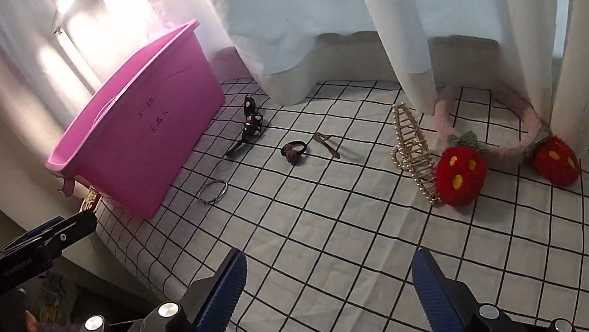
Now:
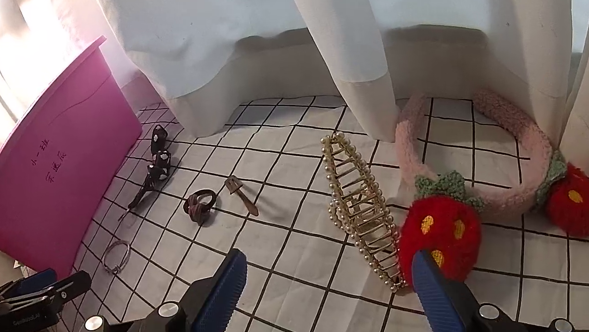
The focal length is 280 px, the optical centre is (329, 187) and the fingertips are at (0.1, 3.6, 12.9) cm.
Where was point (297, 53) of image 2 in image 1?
[366, 49]
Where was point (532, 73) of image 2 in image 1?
[526, 72]
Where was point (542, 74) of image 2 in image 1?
[531, 73]
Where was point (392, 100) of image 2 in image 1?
[433, 87]
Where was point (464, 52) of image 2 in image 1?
[485, 56]
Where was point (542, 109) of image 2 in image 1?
[535, 97]
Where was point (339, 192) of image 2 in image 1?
[401, 138]
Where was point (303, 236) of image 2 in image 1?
[373, 171]
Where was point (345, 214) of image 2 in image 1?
[404, 153]
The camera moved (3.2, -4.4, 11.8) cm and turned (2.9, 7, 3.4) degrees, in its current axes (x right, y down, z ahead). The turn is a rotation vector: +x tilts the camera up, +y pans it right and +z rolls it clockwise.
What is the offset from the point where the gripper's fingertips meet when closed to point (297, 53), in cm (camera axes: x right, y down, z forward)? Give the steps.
Match in image 1: (366, 49)
Lens distortion: too large to triangulate
Depth ≈ 29.8 cm
Right of the camera ≈ -3.7 cm
Down from the camera ≈ -15.5 cm
From the fingertips = (right, down, depth) - fingertips = (-3.7, -15.5, 29.8) - (0.1, 3.6, 12.9) = (-3.8, -19.1, 16.9) cm
Would closing now pinch that exact spot? no
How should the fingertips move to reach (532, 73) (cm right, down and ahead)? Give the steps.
Match in image 1: (526, 72)
Lens distortion: too large to triangulate
Depth ≈ 16.4 cm
Right of the camera ≈ 16.0 cm
Down from the camera ≈ -9.0 cm
From the fingertips = (right, down, depth) - fingertips = (16.0, -9.0, 16.4) - (0.1, 3.6, 12.9) = (15.9, -12.6, 3.5) cm
Would closing now pinch that exact spot? no
